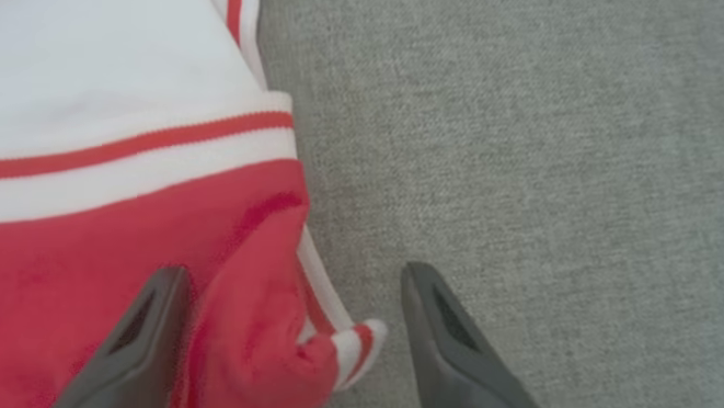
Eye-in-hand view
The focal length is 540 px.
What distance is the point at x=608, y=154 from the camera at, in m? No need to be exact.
0.13 m
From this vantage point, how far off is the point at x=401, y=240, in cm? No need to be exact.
12 cm
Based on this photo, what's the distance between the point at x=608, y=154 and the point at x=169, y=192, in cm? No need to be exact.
10 cm
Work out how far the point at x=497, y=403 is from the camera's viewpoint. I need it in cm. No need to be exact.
7 cm
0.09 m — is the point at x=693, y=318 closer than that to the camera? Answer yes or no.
No
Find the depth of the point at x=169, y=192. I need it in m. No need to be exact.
0.11 m
